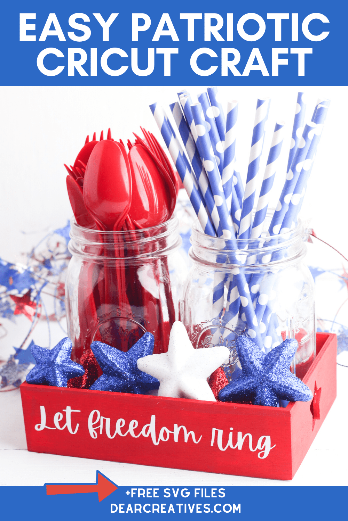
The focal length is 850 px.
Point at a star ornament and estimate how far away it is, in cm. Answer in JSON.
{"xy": [184, 366], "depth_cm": 53.0}
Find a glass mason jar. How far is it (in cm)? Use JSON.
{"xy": [264, 290], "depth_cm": 54.3}
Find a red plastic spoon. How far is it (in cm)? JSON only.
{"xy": [110, 202], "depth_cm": 54.2}
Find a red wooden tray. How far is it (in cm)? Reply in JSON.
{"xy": [176, 421], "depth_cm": 52.4}
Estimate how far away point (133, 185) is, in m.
0.549
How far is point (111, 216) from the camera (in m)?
0.549
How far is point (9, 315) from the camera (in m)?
0.716
